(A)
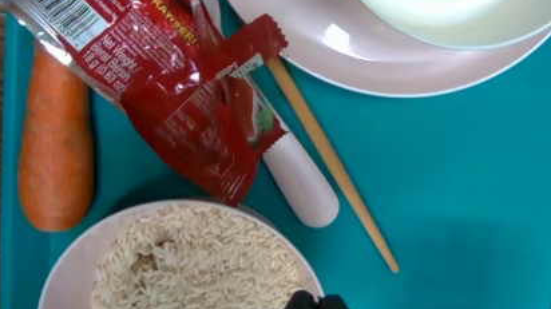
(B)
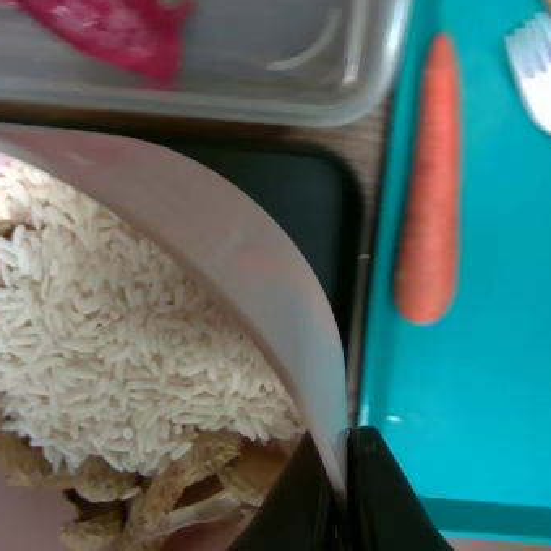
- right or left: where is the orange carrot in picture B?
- Right
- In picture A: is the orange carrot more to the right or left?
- Left
